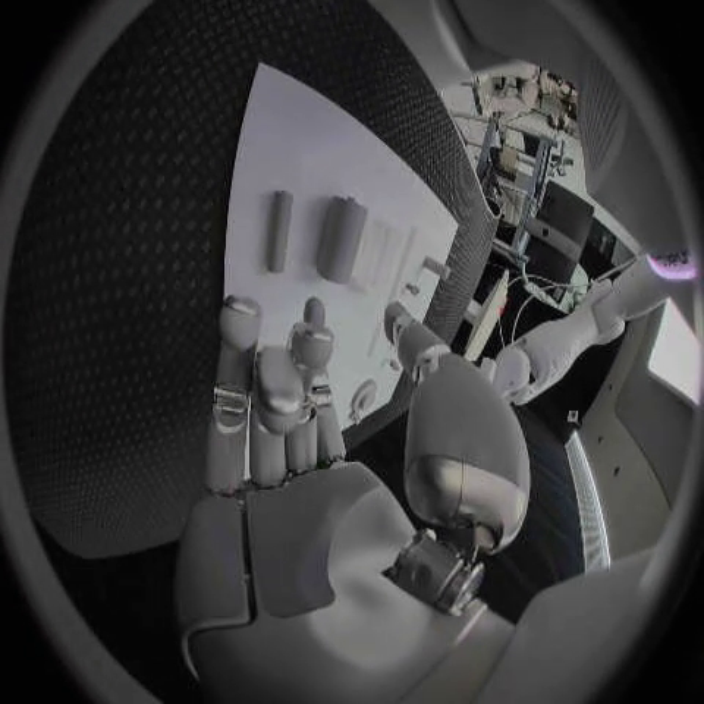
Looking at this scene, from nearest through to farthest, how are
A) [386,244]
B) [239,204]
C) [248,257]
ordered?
[239,204], [248,257], [386,244]

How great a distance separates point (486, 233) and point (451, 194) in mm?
316

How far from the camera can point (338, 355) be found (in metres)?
0.269

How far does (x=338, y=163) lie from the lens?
14.2 centimetres

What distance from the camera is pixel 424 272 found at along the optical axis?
1.029 feet

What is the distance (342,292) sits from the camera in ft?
0.718

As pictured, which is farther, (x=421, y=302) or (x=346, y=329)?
(x=421, y=302)

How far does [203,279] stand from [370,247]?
170mm

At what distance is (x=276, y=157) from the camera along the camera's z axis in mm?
112

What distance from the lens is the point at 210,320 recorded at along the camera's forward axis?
142 mm

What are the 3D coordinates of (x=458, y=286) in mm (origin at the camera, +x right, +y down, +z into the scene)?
(309, -144, 488)

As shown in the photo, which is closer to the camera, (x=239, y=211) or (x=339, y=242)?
(x=239, y=211)

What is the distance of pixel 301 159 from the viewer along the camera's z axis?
0.123m

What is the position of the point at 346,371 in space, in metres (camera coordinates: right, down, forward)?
(-0.001, 0.026, 0.305)

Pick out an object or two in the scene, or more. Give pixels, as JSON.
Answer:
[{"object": "monitor-like screen", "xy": [565, 228]}]

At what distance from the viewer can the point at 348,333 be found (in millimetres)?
263

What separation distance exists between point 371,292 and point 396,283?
0.160ft

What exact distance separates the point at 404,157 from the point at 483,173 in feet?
4.011
